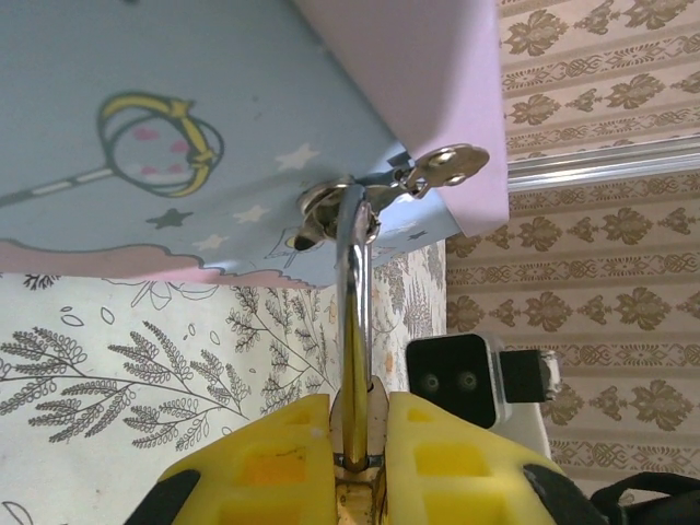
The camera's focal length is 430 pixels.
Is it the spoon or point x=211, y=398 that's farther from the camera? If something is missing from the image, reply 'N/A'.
N/A
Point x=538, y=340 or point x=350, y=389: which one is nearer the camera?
point x=350, y=389
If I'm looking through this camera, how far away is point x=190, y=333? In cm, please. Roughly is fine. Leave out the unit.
15
